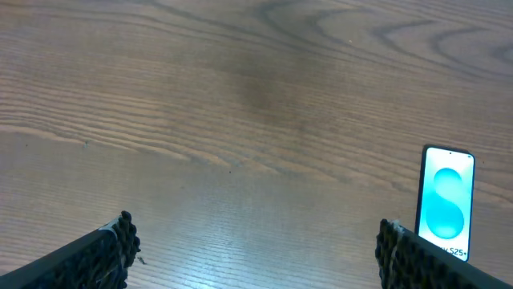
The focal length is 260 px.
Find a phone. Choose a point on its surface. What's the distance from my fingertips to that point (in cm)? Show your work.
Where the fingertips would meet: pixel (255, 237), depth ~ 9.5 cm
Phone: pixel (446, 185), depth ~ 37.9 cm
Forward = object depth - fingertip depth = 37.9 - 9.5 = 28.4 cm
Right of the fingertips ~ 27.7 cm
Down from the fingertips ~ 2.7 cm
Total distance = sqrt(forward**2 + right**2 + down**2) = sqrt(28.4**2 + 27.7**2 + 2.7**2) = 39.8 cm
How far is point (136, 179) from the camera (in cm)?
37.6
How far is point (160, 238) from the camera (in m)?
0.36
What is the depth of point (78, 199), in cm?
36.9
